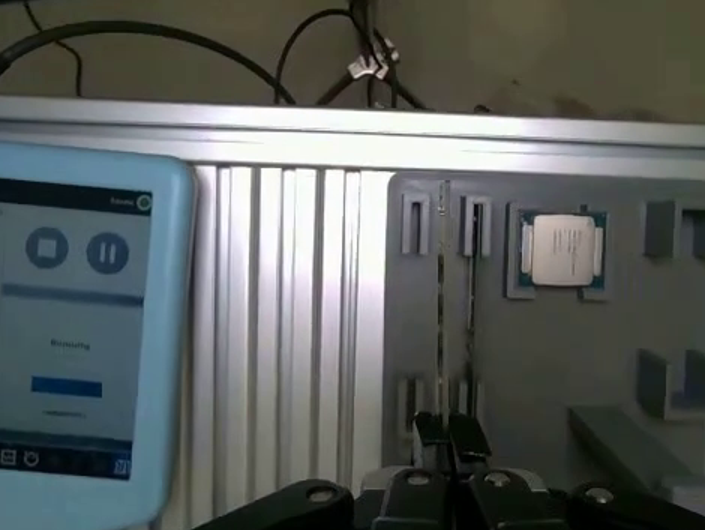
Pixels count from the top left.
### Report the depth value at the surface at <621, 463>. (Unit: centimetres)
The z-distance from the camera to the surface at <621, 463> is 27.9 cm.

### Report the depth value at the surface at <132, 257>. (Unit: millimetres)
The camera is separated from the surface at <132, 257> by 340 mm.

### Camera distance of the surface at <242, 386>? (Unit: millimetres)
The depth of the surface at <242, 386> is 380 mm.

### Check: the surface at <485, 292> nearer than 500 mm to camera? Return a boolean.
True

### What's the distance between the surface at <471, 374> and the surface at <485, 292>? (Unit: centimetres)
The estimated distance from the surface at <485, 292> to the surface at <471, 374> is 5.2 cm.

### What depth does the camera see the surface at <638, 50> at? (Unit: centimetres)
The camera sees the surface at <638, 50> at a depth of 117.2 cm.

